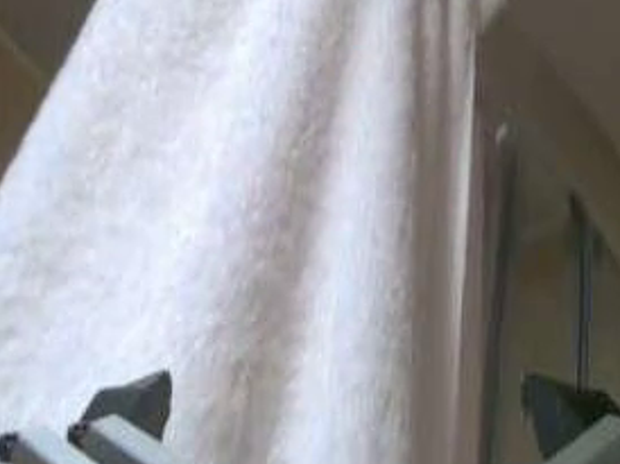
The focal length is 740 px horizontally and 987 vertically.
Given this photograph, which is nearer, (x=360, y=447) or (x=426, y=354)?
(x=360, y=447)

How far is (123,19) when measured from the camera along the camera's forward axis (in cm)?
34.6

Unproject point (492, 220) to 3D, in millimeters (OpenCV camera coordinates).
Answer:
(120, -7, 489)

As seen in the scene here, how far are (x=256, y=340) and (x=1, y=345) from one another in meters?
0.09

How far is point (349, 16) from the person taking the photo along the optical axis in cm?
35.8

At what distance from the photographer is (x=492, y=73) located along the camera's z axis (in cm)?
47.7

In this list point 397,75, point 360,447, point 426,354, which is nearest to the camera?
point 360,447

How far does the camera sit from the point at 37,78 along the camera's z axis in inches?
46.15

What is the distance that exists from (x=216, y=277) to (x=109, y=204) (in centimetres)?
6.0

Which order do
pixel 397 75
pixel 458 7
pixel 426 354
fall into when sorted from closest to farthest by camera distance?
pixel 426 354, pixel 397 75, pixel 458 7

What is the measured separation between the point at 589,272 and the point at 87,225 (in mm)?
368

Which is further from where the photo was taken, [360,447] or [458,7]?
[458,7]

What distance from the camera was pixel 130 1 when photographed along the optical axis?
35.1cm

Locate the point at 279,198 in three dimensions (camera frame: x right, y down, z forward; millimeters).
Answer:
(-12, -11, 291)

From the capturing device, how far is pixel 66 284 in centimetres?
27.7

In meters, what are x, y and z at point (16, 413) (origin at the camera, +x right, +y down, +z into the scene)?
(-0.099, 0.045, 0.252)

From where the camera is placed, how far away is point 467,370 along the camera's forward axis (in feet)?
1.16

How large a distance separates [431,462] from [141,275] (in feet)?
0.39

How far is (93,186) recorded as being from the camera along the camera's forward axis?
0.30 m

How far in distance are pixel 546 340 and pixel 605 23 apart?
47.7cm

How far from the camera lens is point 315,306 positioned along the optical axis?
27.5 centimetres

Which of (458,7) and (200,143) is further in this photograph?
(458,7)

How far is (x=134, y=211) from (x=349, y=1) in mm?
140
